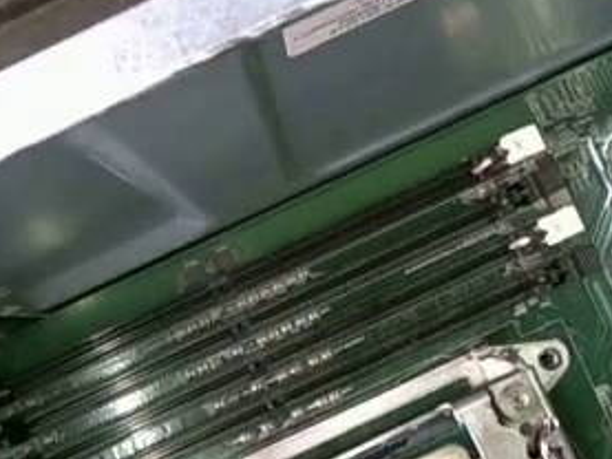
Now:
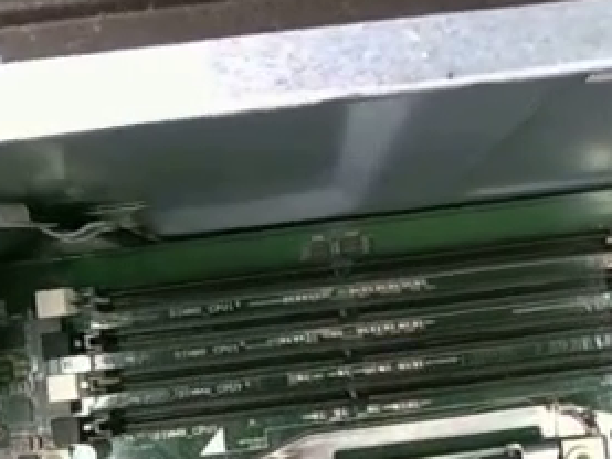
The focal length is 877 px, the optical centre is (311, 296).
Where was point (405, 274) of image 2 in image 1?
[285, 271]
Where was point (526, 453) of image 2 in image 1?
[458, 409]
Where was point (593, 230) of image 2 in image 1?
[455, 167]
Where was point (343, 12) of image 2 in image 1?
out of view
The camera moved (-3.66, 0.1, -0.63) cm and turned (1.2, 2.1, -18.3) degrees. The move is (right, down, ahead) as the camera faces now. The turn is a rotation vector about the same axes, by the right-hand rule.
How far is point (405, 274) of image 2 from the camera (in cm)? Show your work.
Same point in image 1: (285, 271)
Lens distortion: small
Corrected for the turn = (285, 271) rotated by (-1.2, -2.1, 18.3) degrees = (260, 277)
Parallax in x = 260 - 405 = -145 px
Pixels from centre = 260 - 311 = -51 px
Depth = (focal length * move right - pixels from centre * move ahead) / parallax = (877 * (-3.66) - (-51) * (-0.63)) / (-145) = (-3209.82 - 32.13) / (-145) = -3241.95 / (-145) = 22.4 cm
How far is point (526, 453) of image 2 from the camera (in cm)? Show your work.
Same point in image 1: (458, 409)
Lens distortion: small
Corrected for the turn = (458, 409) rotated by (-1.2, -2.1, 18.3) degrees = (380, 462)
Parallax in x = 380 - 526 = -146 px
Pixels from centre = 380 - 311 = 69 px
Depth = (focal length * move right - pixels from centre * move ahead) / parallax = (877 * (-3.66) - 69 * (-0.63)) / (-146) = (-3209.82 - (-43.47)) / (-146) = -3166.35 / (-146) = 21.7 cm
